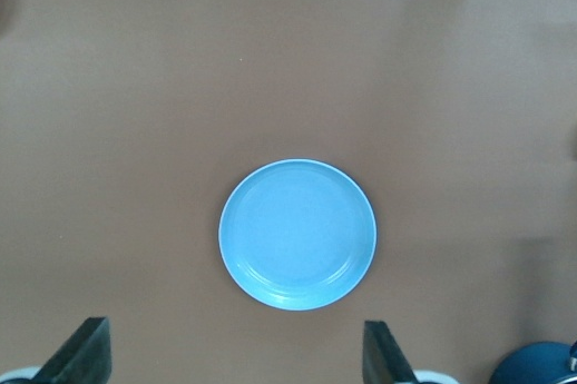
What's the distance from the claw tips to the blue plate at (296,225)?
Around 40.2 cm.

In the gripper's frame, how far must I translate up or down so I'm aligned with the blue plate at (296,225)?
5.3 cm down.

